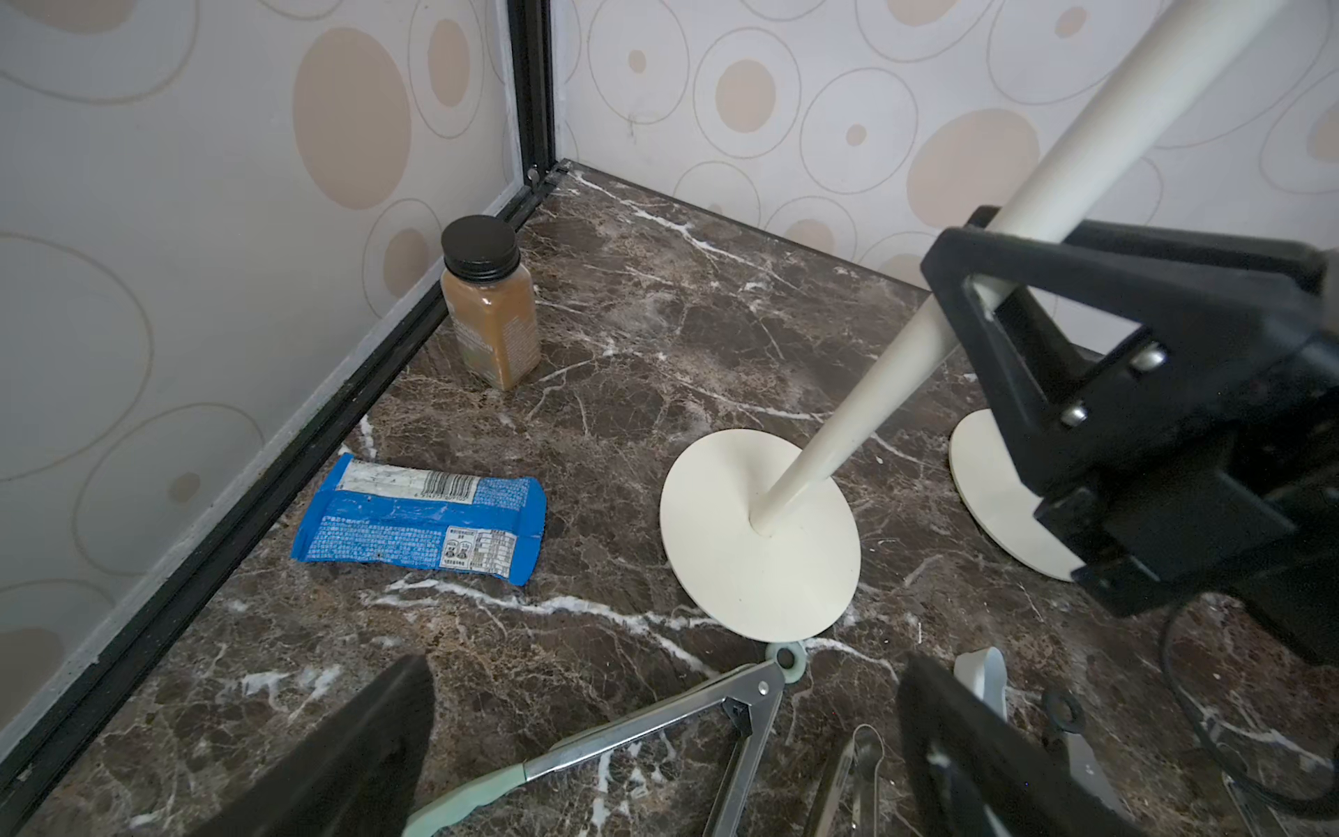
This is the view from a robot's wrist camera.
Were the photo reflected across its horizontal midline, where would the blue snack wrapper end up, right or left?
left
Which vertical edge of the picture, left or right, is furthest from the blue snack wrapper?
right
